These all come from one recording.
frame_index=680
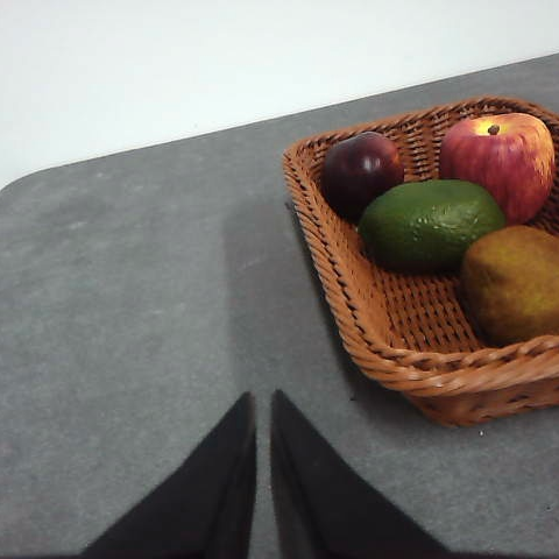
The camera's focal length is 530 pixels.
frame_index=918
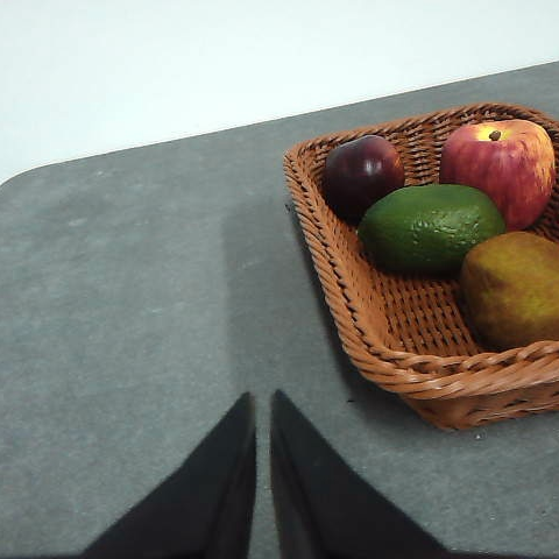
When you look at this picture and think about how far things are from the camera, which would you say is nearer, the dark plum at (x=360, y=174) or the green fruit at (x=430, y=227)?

the green fruit

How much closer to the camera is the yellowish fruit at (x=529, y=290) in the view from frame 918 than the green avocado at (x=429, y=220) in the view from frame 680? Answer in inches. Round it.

2 inches

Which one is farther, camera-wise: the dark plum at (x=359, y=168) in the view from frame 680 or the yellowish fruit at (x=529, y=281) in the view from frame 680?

the dark plum

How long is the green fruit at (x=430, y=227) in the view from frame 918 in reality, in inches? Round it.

3 inches

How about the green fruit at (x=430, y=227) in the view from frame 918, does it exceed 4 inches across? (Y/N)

N

